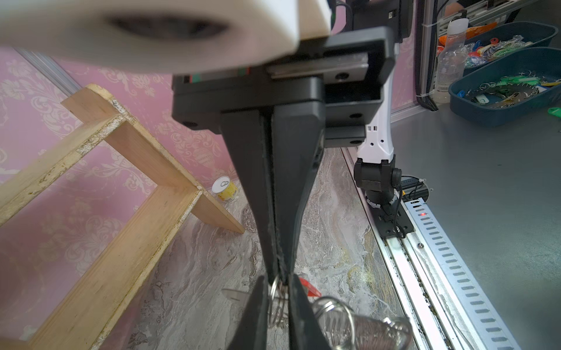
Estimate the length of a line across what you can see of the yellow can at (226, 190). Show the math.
True span: about 9.4 cm
Edges: (216, 180), (234, 198)
Span in the image = sqrt((234 - 216)^2 + (198 - 180)^2) = 25 px
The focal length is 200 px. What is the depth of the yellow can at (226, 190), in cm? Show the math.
Depth = focal length * true span / span in the image = 200 * 9.4 / 25 = 75.2 cm
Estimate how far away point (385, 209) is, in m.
0.47
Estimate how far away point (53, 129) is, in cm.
55.1
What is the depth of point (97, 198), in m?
0.60
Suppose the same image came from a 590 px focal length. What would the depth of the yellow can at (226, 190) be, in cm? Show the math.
Depth = focal length * true span / span in the image = 590 * 9.4 / 25 = 221.8 cm
